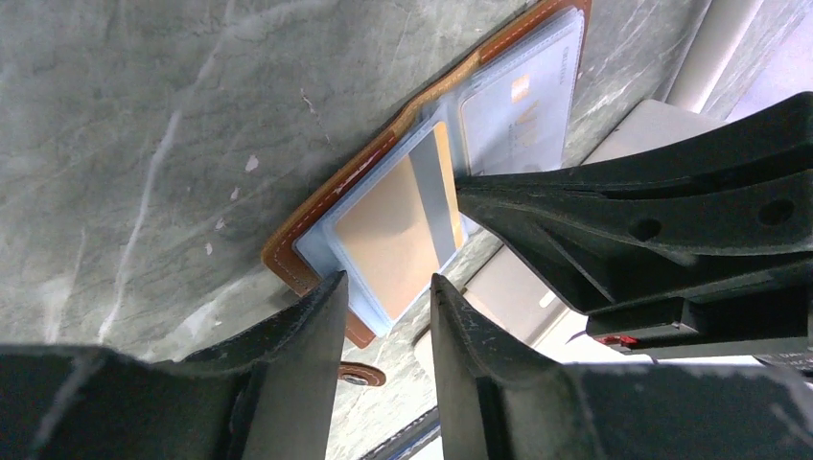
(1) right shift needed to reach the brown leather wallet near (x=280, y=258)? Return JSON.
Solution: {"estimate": false}
